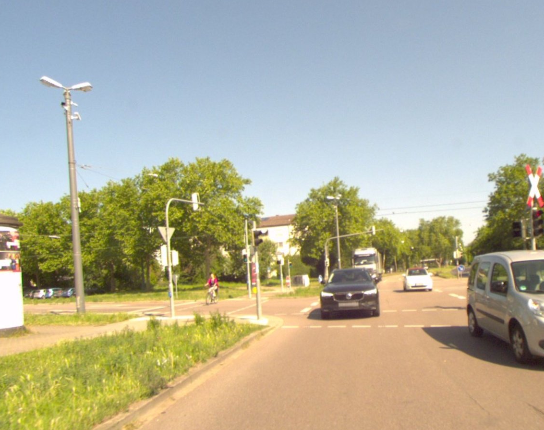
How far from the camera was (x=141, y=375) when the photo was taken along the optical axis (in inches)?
259

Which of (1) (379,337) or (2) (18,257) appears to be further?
(2) (18,257)

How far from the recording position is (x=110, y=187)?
71.9m

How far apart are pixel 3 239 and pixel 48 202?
62693 mm

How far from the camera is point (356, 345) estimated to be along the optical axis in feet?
30.1

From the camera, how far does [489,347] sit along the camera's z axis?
7710 millimetres

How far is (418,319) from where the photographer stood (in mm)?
12267

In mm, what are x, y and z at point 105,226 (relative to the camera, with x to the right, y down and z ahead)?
(-21847, 2004, 64379)

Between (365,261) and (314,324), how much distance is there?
33491mm

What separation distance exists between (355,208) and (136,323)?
4537 centimetres

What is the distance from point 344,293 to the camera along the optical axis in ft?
42.8

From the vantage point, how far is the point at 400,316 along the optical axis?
43.3 feet

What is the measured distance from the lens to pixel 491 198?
51752 mm

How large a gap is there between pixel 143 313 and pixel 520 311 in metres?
20.6

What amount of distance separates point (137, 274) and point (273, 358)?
2944 inches

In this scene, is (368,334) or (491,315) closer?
(491,315)

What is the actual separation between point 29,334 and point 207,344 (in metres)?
11.1

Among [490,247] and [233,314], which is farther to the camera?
[490,247]

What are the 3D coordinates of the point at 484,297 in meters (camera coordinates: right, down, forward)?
(4.07, 1.54, 7.66)

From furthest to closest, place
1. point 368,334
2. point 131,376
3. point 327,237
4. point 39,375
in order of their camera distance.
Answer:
point 327,237 → point 368,334 → point 39,375 → point 131,376

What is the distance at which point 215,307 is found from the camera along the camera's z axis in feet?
80.0

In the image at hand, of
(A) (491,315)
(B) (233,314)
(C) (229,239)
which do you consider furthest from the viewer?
(C) (229,239)

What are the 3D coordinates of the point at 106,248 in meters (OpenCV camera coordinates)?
(-23.02, 5.22, 67.95)
